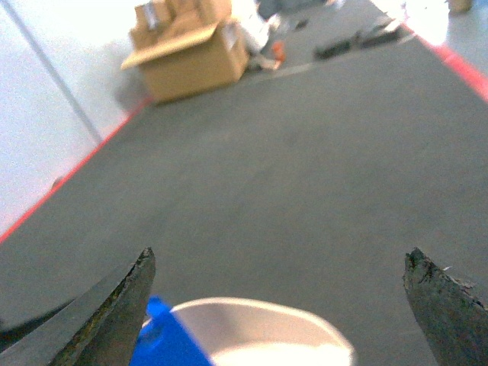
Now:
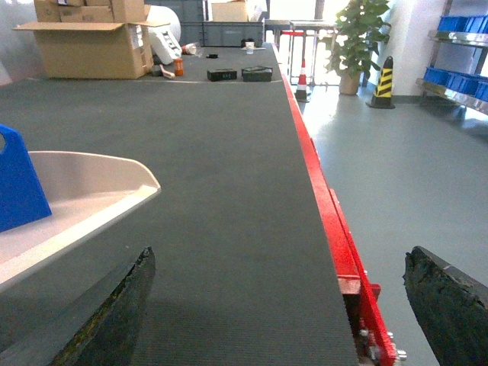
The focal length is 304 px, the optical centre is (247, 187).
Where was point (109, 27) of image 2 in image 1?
[203, 33]
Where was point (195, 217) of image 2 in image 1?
hidden
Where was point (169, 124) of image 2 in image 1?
[316, 140]
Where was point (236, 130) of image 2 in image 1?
[410, 131]
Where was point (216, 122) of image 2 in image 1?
[373, 124]
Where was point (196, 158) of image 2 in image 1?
[387, 194]
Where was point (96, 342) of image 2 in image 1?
on the gripper
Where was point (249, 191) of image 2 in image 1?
out of view
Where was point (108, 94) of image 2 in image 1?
[222, 109]
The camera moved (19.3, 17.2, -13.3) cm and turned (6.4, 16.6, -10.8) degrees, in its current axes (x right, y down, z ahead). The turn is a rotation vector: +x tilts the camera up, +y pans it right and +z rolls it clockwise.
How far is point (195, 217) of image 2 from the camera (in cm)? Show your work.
In image 1: hidden, so can't triangulate
Depth: about 49.1 cm
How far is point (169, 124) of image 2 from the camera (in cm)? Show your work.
In image 1: (316, 140)
Lens distortion: small
With the camera's turn undone = (316, 140) rotated by (-6.4, -16.6, 10.8) degrees = (231, 180)
Disparity in x = 231 - 169 = 62 px
Pixels from centre = 231 - 247 = -16 px
Depth = (focal length * move right - pixels from centre * move ahead) / disparity = (304 * 19.3 - (-16) * (-13.3)) / 62 = (5867.2 - 212.8) / 62 = 5654.4 / 62 = 91.2 cm
